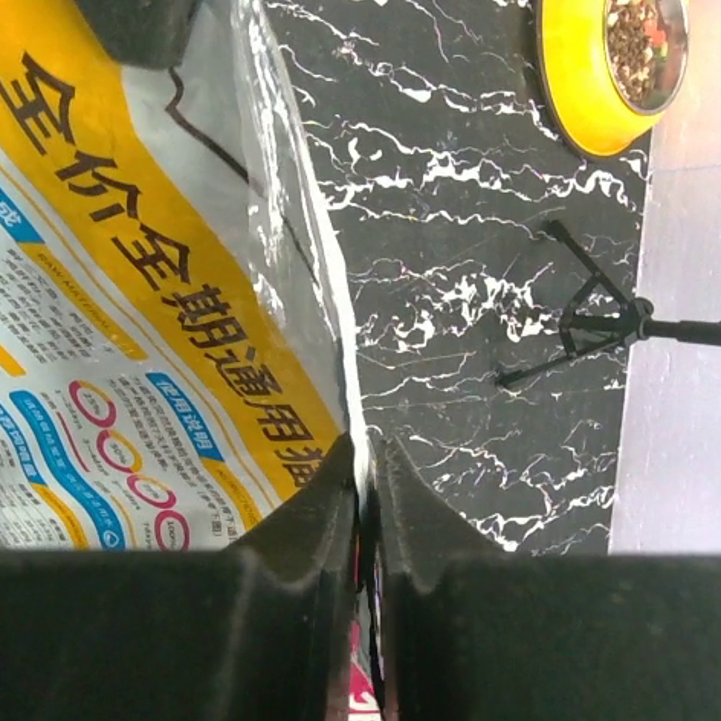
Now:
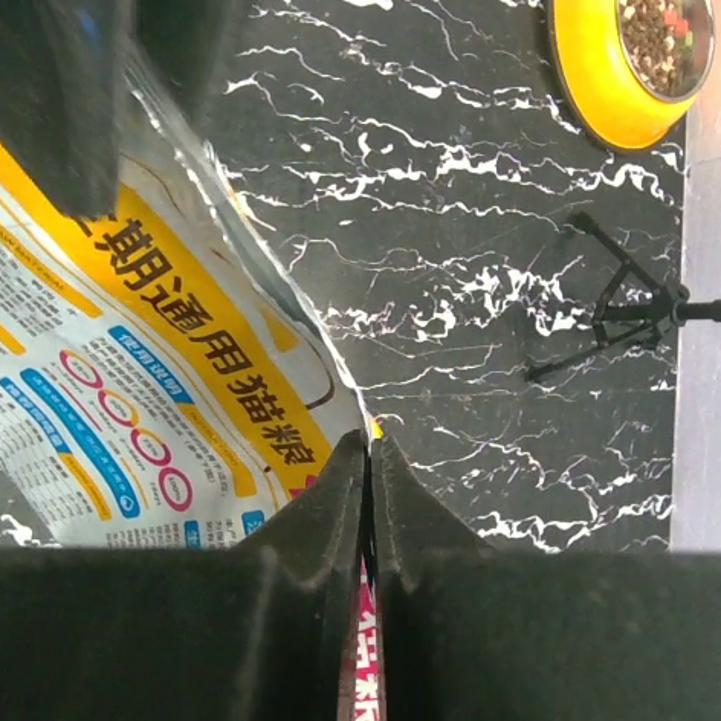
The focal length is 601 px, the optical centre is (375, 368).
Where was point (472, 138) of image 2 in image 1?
[458, 144]
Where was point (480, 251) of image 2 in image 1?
[460, 260]
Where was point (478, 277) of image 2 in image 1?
[457, 286]
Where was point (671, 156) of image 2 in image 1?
[636, 162]
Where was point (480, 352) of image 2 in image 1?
[455, 360]
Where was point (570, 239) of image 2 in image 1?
[542, 245]
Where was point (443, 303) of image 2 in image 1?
[424, 313]
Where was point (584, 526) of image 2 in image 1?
[539, 519]
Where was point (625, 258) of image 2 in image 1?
[595, 270]
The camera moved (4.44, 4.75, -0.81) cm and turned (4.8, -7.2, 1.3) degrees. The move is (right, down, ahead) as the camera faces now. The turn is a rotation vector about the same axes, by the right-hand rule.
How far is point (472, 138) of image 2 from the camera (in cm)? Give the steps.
Same point in image 1: (458, 144)
Lens distortion: small
Corrected for the turn = (458, 144) rotated by (-4.8, 7.2, -1.3) degrees = (529, 192)
Shift in x = 529 - 472 = 57 px
Pixels from centre = 529 - 375 = 154 px
Depth = (focal length * move right - pixels from centre * move ahead) / shift = (601 * 4.44 - 154 * (-0.81)) / 57 = (2668.44 - (-124.74)) / 57 = 2793.18 / 57 = 49.0 cm
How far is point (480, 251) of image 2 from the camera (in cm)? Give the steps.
Same point in image 1: (460, 260)
Lens distortion: small
Corrected for the turn = (460, 260) rotated by (-4.8, 7.2, -1.3) degrees = (535, 306)
Shift in x = 535 - 480 = 55 px
Pixels from centre = 535 - 375 = 160 px
Depth = (focal length * move right - pixels from centre * move ahead) / shift = (601 * 4.44 - 160 * (-0.81)) / 55 = (2668.44 - (-129.6)) / 55 = 2798.04 / 55 = 50.9 cm
